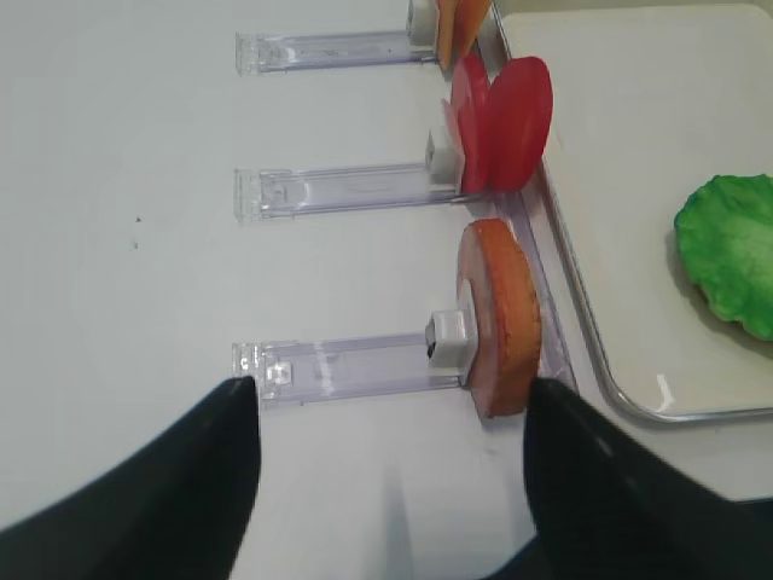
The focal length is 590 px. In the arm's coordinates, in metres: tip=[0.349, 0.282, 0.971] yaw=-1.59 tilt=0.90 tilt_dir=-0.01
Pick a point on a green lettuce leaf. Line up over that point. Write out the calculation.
Green lettuce leaf: at (722, 224)
Going straight down, the gripper lands at: (394, 524)
Gap right in the image ≈ 0.202 m
Gap up in the image ≈ 0.164 m
Image right, in the arm's axes = (cos(yaw), sin(yaw)) = (cos(-1.59), sin(-1.59)) = (-0.019, -1.000)
Image up, in the arm's axes = (-sin(yaw), cos(yaw)) = (1.000, -0.019)
Move = gap right × image right + gap up × image up = 0.202 × (-0.019, -1.000) + 0.164 × (1.000, -0.019) = (0.160, -0.205) m
Target = tip + move = (0.349, 0.282) + (0.160, -0.205) = (0.509, 0.077) m
Distance to move = √(0.160² + (-0.205)²) = 0.260 m
Lined up already (within 0.02 m)? 0.260 ≥ 0.02, so no
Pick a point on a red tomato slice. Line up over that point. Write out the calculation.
Red tomato slice: at (471, 79)
Going straight down, the gripper lands at: (394, 524)
Gap right in the image ≈ 0.049 m
Gap up in the image ≈ 0.225 m
Image right, in the arm's axes = (cos(yaw), sin(yaw)) = (cos(-1.59), sin(-1.59)) = (-0.019, -1.000)
Image up, in the arm's axes = (-sin(yaw), cos(yaw)) = (1.000, -0.019)
Move = gap right × image right + gap up × image up = 0.049 × (-0.019, -1.000) + 0.225 × (1.000, -0.019) = (0.224, -0.053) m
Target = tip + move = (0.349, 0.282) + (0.224, -0.053) = (0.573, 0.229) m
Distance to move = √(0.224² + (-0.053)²) = 0.230 m
Lined up already (within 0.02 m)? 0.230 ≥ 0.02, so no
